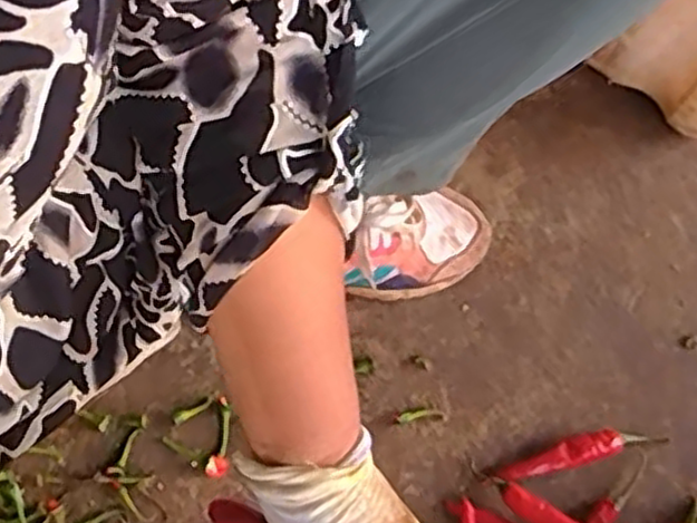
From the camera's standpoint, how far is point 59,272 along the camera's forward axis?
32.0 cm

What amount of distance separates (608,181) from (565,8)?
0.344 meters

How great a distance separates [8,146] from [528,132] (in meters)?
0.555

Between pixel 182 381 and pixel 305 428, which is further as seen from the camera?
pixel 182 381

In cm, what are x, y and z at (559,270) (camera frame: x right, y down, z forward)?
(16.2, 0.7, 64.1)

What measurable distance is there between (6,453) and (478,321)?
35.7 cm

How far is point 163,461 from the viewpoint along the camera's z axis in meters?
0.569

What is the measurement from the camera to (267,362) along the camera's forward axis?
34.7 cm

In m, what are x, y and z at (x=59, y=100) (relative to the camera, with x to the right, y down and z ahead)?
(-0.068, -0.038, 0.184)

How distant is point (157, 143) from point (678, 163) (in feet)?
1.623

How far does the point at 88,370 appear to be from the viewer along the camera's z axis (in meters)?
0.447

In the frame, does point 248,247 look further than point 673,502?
No

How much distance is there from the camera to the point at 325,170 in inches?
12.11

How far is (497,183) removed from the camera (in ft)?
2.175

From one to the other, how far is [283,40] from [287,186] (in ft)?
0.177

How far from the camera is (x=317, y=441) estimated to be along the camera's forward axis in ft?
1.161

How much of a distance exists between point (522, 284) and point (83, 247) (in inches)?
15.24

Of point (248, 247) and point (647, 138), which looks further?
point (647, 138)

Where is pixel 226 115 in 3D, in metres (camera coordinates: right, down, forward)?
(-0.046, -0.055, 0.299)

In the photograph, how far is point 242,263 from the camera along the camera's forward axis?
32.4 centimetres

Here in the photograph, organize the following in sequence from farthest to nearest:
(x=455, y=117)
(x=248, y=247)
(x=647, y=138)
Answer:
(x=647, y=138) > (x=455, y=117) > (x=248, y=247)

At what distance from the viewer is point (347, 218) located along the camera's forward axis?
34.4 cm

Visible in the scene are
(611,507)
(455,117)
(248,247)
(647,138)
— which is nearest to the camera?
(248,247)
